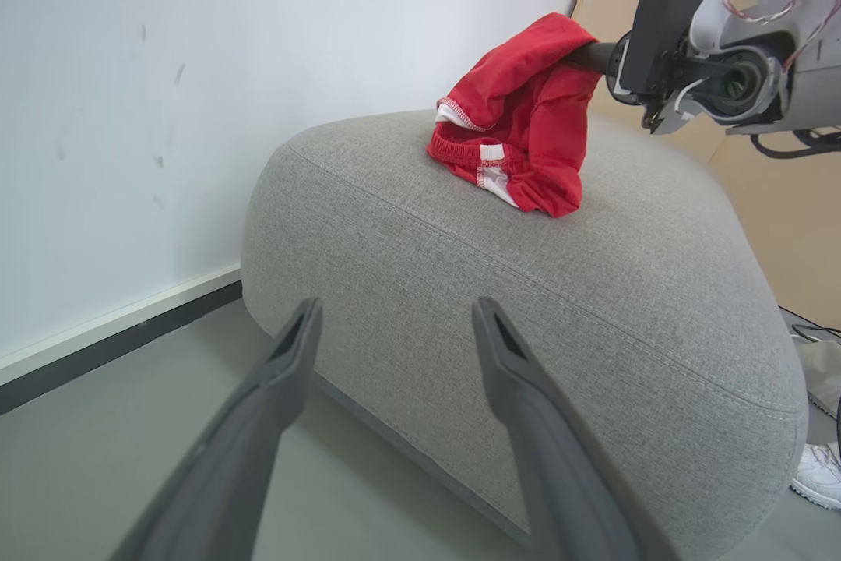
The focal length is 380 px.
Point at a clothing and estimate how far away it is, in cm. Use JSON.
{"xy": [509, 137], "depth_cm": 32.9}
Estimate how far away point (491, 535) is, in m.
0.441
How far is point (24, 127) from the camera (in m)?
0.299
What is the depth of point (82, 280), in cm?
40.2
